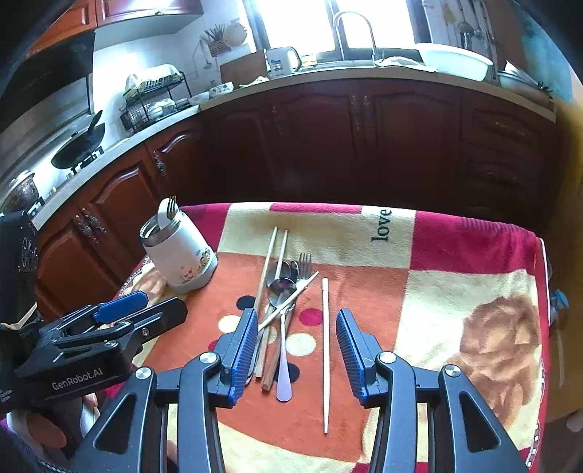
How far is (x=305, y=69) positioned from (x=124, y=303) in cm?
147.2

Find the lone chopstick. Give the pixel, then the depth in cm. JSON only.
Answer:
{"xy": [325, 349], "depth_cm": 25.1}

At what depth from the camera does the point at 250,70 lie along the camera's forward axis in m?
1.112

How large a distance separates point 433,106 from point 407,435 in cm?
96.4

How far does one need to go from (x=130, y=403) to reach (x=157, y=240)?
11.69 inches

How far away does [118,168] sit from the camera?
0.645 m

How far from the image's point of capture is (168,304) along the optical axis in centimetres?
12.9

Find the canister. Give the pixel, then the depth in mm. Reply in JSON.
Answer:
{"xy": [180, 251], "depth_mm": 322}

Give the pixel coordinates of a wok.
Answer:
[78, 146]

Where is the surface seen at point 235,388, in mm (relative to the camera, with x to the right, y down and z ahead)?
(-21, 47, 69)

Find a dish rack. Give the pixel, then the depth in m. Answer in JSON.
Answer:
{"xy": [153, 98], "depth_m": 1.057}

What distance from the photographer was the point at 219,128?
39.30 inches

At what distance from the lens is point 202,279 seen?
36.6 centimetres

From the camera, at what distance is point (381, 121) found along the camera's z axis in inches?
28.58

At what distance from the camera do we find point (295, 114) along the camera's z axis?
84.0 centimetres

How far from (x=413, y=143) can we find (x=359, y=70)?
36.4 cm

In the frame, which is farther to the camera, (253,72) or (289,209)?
(253,72)

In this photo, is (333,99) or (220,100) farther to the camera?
(220,100)

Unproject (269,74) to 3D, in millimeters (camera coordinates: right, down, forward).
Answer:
(-146, -1144, 1043)

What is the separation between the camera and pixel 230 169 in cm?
118.3
